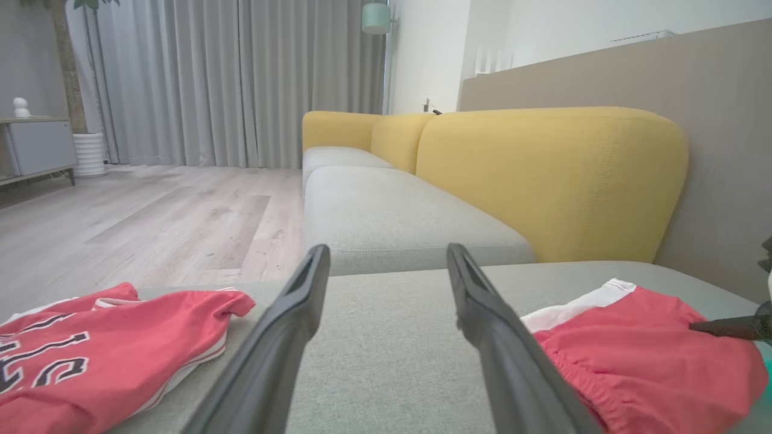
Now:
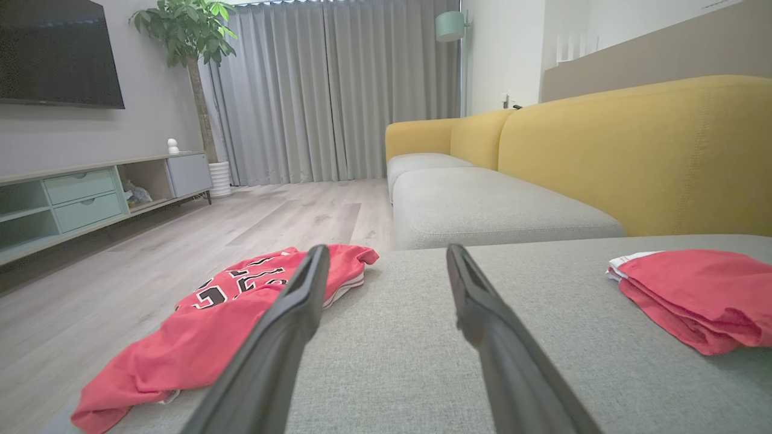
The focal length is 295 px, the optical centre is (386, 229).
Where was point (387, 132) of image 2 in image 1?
[304, 120]
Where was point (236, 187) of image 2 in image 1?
[113, 165]
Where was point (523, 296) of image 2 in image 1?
[445, 370]
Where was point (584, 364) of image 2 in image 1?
out of view
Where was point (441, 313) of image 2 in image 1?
[333, 412]
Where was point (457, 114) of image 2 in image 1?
[379, 111]
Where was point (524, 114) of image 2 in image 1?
[444, 121]
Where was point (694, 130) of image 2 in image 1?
[601, 158]
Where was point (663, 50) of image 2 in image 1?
[571, 76]
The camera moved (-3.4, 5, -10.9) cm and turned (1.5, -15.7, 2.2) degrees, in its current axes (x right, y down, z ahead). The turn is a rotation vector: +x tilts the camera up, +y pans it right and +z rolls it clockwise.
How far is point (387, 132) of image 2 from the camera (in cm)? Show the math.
Same point in image 1: (304, 120)
Lens distortion: small
Without the rotation = (304, 120) rotated by (-1.5, 15.7, -2.2) degrees = (383, 134)
Parallax in x = 383 - 387 = -4 px, too small to triangulate
Depth ~ 314.1 cm
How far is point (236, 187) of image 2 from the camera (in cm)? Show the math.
Same point in image 1: (113, 165)
Lens distortion: too large to triangulate
Depth ~ 384.4 cm
